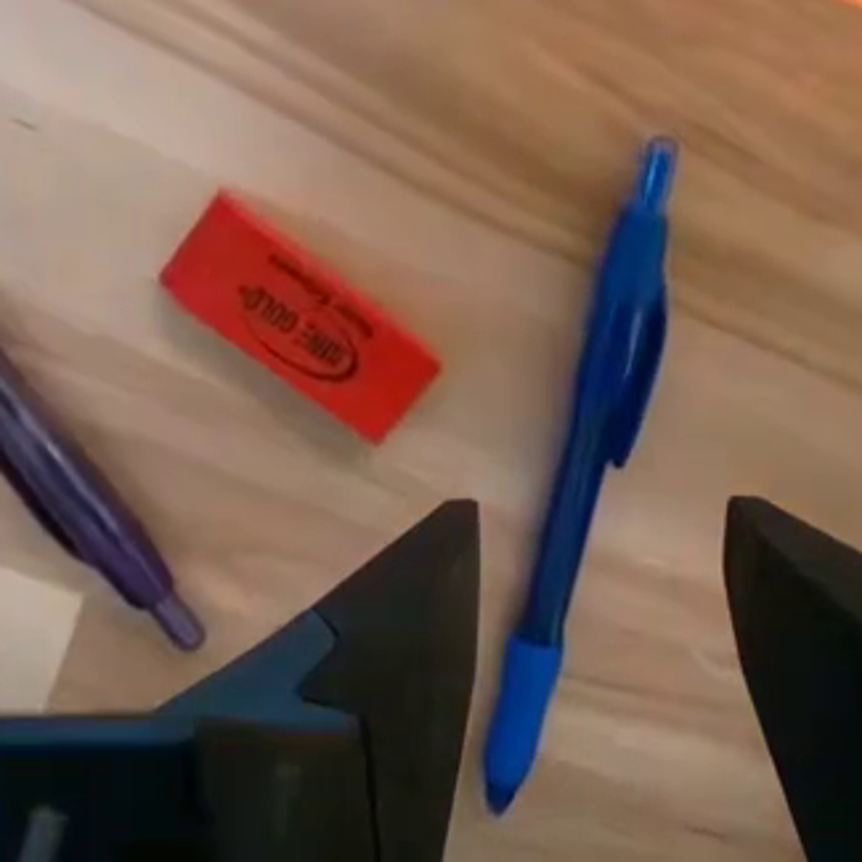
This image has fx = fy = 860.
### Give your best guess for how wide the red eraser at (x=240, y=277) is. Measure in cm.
2.1 centimeters

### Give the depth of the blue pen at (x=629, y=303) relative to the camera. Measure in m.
0.157 meters

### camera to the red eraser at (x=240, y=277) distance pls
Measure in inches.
6.0 inches

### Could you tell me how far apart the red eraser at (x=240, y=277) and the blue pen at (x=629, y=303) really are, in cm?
7.0 centimeters

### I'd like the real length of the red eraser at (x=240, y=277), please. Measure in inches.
2.0 inches

